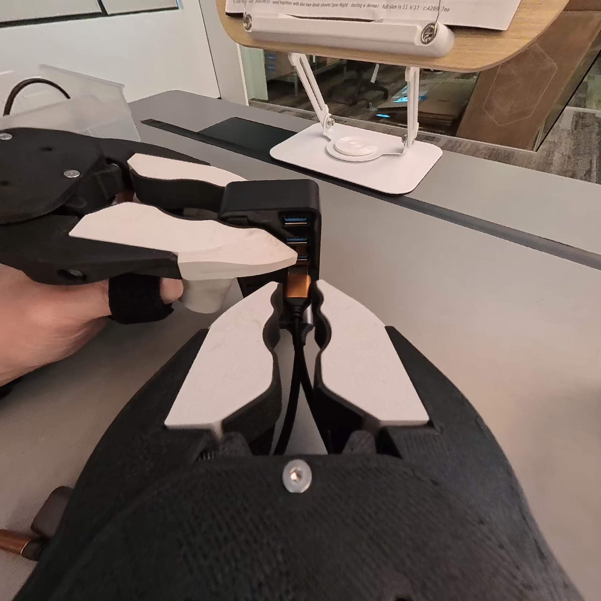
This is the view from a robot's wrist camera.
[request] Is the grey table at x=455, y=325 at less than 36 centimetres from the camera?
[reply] Yes.
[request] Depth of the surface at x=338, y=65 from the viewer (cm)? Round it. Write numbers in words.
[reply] Three hundred forty-five centimetres.
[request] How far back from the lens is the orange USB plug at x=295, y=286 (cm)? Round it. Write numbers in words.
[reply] Fourteen centimetres.
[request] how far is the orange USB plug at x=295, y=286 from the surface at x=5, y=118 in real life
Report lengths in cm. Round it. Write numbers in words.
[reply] Thirty centimetres.
